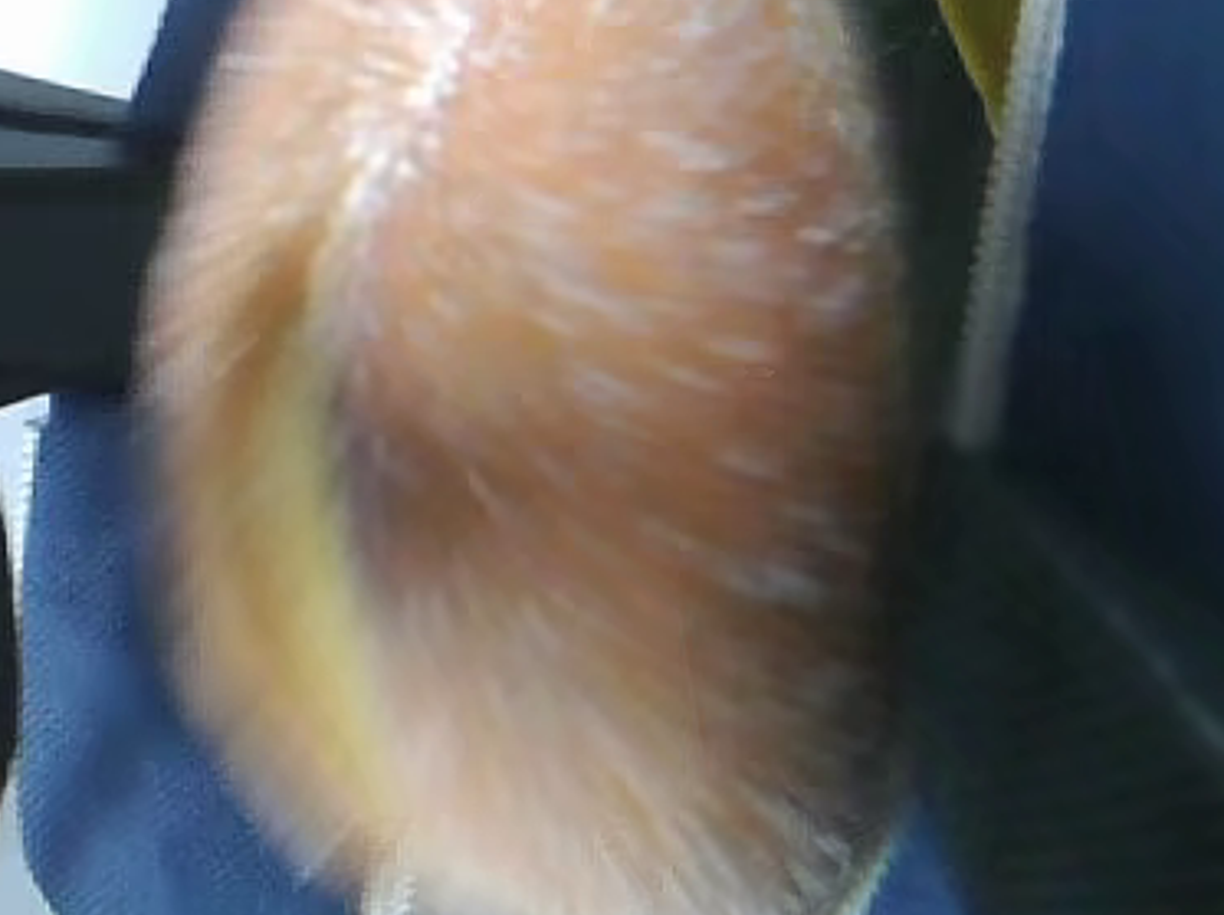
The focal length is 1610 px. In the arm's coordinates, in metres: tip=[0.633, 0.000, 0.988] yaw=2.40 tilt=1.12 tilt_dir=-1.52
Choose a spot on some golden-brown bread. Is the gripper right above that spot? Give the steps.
Golden-brown bread: at (523, 319)
Going straight down, the gripper lands at: (461, 566)
Gap right in the picture: about 0.012 m
Gap up in the picture: about 0.016 m
Picture right, in the arm's axes = (cos(yaw), sin(yaw)) = (cos(2.40), sin(2.40)) = (-0.737, 0.675)
Picture up, in the arm's axes = (-sin(yaw), cos(yaw)) = (-0.675, -0.737)
Move = gap right * picture right + gap up * picture up = 0.012 * (-0.737, 0.675) + 0.016 * (-0.675, -0.737) = (-0.020, -0.004) m
Target = tip + move = (0.633, 0.000) + (-0.020, -0.004) = (0.613, -0.004) m
Length of the move = sqrt((-0.020)^2 + (-0.004)^2) = 0.02040 m
Lined up (within 0.02 m)? 0.02040 >= 0.02, so no
